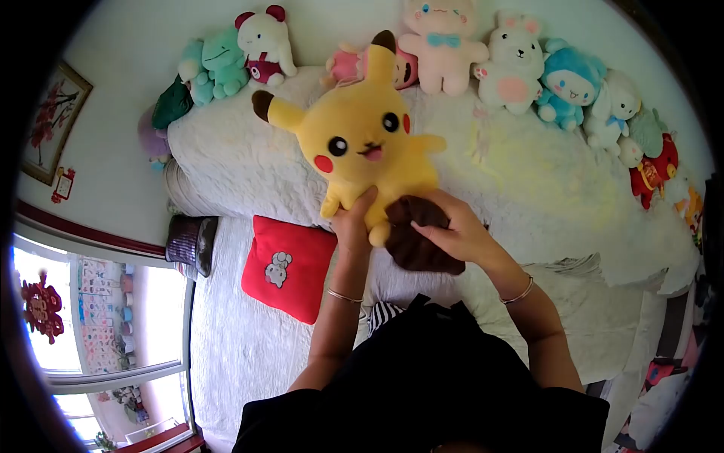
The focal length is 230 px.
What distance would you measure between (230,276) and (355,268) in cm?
90.8

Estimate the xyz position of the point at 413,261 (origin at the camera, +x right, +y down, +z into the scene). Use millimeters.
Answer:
(61, 40, 315)

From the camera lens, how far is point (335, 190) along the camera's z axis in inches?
12.17

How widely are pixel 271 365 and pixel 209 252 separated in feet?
2.114

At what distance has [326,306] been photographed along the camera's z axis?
37.5 centimetres

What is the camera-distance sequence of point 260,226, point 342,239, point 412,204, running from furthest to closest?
point 260,226
point 342,239
point 412,204

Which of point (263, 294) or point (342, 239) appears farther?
point (263, 294)

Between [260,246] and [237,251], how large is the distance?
0.644 feet

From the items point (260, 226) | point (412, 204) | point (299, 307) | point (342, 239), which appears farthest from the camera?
point (260, 226)

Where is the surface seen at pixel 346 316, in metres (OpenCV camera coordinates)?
(-0.037, 0.139, 0.364)

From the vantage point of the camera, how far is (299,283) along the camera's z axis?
2.675 feet

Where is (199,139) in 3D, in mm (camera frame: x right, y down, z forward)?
(-562, -307, 571)

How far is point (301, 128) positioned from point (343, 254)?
0.187m

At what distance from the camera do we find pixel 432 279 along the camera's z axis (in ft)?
2.865

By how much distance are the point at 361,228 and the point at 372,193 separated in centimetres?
5.2

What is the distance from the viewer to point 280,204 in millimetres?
749

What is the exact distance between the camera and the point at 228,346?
89.3 centimetres

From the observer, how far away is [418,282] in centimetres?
87.9

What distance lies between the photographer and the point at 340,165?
0.265 m

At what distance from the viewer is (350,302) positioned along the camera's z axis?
36.3 cm

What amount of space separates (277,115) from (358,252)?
225mm

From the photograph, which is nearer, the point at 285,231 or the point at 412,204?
the point at 412,204
